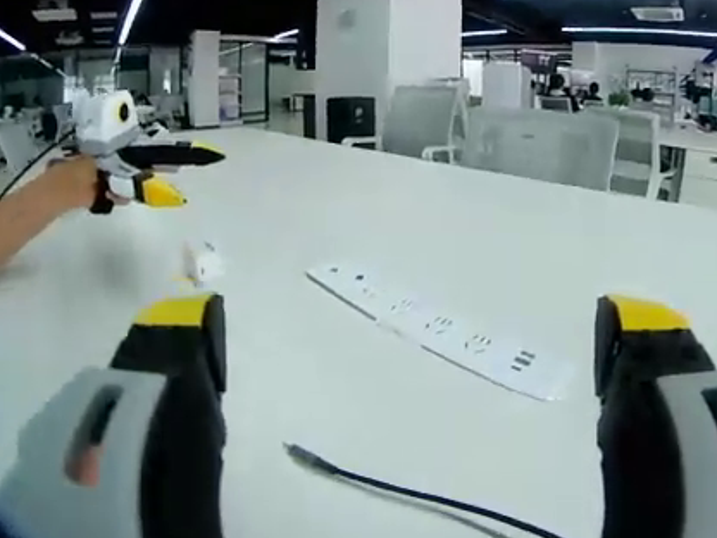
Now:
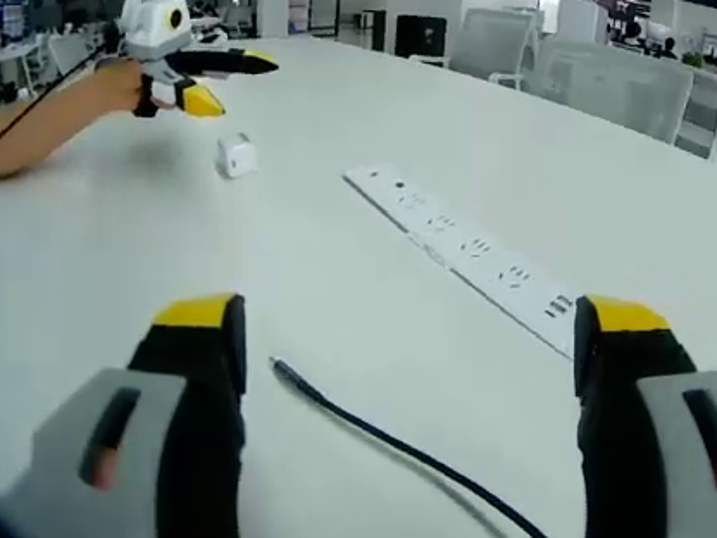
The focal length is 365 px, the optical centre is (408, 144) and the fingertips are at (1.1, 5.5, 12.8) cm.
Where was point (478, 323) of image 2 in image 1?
[455, 388]
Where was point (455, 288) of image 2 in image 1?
[428, 362]
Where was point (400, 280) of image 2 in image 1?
[378, 363]
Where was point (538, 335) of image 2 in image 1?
[512, 389]
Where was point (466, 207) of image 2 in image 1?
[423, 287]
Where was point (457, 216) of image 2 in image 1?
[417, 298]
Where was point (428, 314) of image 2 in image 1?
[409, 388]
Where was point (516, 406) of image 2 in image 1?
[506, 449]
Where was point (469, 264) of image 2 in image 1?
[436, 339]
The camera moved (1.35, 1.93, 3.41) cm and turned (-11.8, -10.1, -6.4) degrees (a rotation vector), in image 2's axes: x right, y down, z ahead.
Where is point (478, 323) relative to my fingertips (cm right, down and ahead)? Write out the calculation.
Same point in image 1: (455, 388)
Lens distortion: too large to triangulate
Depth ≈ 21.6 cm
Right of the camera ≈ 4.6 cm
Down from the camera ≈ 11.8 cm
Offset = (right, down, depth) - fingertips = (4.6, 11.8, 21.6) - (1.1, 5.5, 12.8) = (3.5, 6.3, 8.8) cm
Would closing now pinch that exact spot? no
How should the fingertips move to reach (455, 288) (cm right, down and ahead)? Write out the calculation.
Same point in image 1: (428, 362)
Lens distortion: too large to triangulate
Depth ≈ 24.7 cm
Right of the camera ≈ 3.4 cm
Down from the camera ≈ 10.4 cm
Offset = (right, down, depth) - fingertips = (3.4, 10.4, 24.7) - (1.1, 5.5, 12.8) = (2.3, 4.9, 11.9) cm
Would closing now pinch that exact spot? no
